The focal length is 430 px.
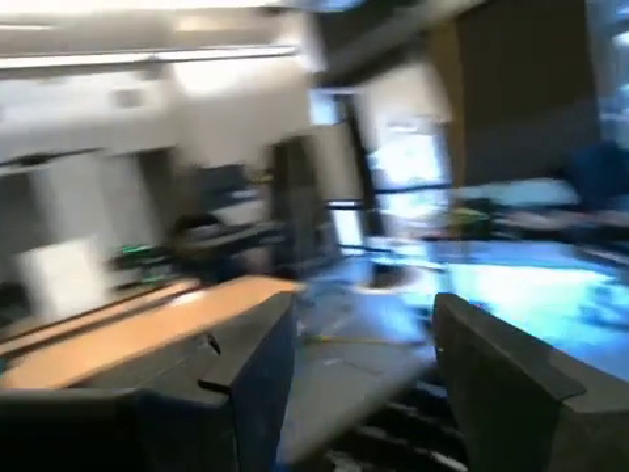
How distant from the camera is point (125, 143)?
145.50 inches

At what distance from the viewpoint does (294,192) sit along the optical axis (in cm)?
244.3

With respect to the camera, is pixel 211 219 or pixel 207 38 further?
pixel 207 38

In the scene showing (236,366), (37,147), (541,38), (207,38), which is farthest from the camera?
(207,38)

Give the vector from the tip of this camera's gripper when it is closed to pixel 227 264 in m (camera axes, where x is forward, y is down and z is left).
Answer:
(2.200, 0.132, 0.484)

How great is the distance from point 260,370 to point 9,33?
4379mm

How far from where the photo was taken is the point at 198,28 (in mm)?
3875

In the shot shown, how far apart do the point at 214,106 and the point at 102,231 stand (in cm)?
147.4

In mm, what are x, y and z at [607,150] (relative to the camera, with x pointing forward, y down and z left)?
(2505, -522, -1777)

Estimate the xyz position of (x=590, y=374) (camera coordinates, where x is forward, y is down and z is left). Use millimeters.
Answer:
(63, 21, -42)

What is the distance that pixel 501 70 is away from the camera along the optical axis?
321.5 cm

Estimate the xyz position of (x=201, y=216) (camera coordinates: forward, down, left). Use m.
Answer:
(2.582, -0.115, 0.684)

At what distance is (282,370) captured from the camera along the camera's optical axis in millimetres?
75

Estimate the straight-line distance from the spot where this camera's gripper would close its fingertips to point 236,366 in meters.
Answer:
0.049

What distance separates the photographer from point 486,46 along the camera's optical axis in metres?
3.278

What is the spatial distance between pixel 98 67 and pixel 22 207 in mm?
1328

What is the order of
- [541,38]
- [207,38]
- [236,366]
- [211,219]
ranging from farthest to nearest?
[207,38] > [541,38] > [211,219] > [236,366]

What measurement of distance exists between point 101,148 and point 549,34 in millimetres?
3609

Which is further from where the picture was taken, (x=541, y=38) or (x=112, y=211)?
(x=112, y=211)

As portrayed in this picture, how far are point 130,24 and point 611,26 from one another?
3.675 m

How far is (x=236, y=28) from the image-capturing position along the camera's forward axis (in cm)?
399.6

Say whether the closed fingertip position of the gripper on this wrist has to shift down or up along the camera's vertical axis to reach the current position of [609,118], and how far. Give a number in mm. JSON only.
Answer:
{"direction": "up", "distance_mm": 795}

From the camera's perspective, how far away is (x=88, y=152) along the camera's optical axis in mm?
3606

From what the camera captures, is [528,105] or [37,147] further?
[37,147]

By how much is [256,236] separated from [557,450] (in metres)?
2.331

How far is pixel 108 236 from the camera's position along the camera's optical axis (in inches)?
141.22

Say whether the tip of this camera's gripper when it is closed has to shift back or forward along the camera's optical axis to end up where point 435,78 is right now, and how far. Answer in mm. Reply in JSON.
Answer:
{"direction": "forward", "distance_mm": 3502}
